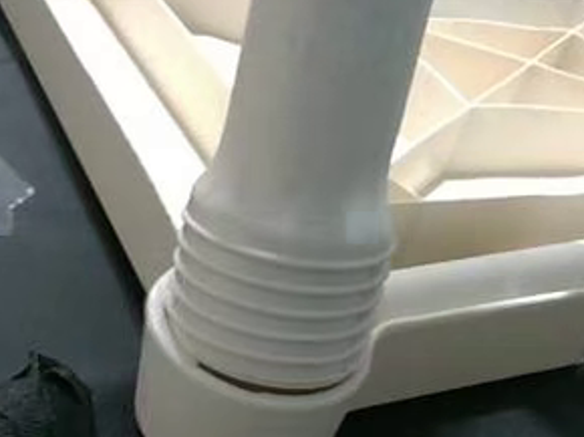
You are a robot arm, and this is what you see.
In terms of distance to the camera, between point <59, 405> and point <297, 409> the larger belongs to point <297, 409>.
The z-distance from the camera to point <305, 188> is 16 centimetres.
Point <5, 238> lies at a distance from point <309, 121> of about 13 centimetres.
